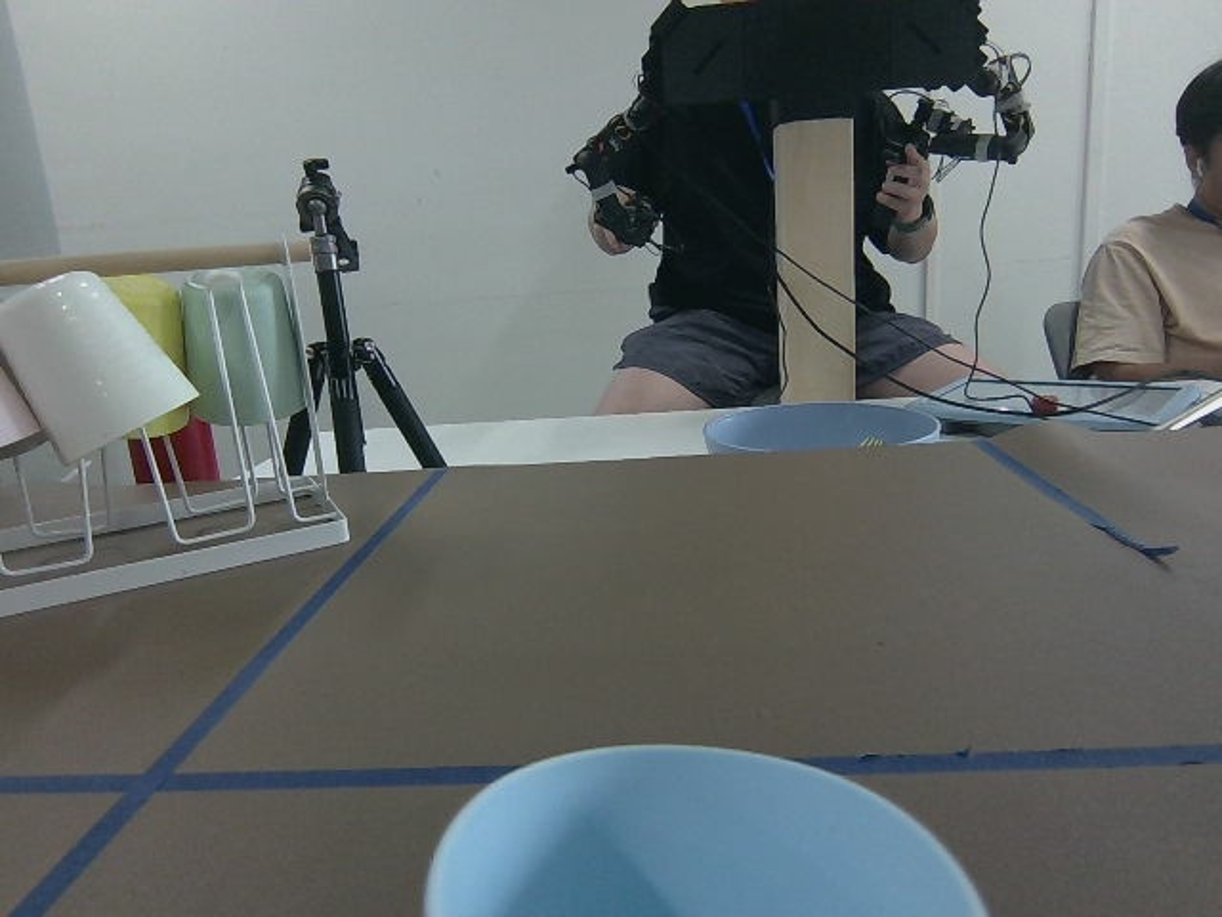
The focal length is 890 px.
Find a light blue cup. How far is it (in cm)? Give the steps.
Pixel: (812, 425)
Edge pixels: (705, 432), (935, 419)
Span in pixels = √((935 - 705)² + (432 - 419)²) = 230 px
True span ≈ 19.6 cm
Depth = focal length × true span / span in pixels = 890 × 19.6 / 230 = 75.8 cm
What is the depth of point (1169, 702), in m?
0.300
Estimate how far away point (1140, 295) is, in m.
1.484
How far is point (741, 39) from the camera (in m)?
1.132
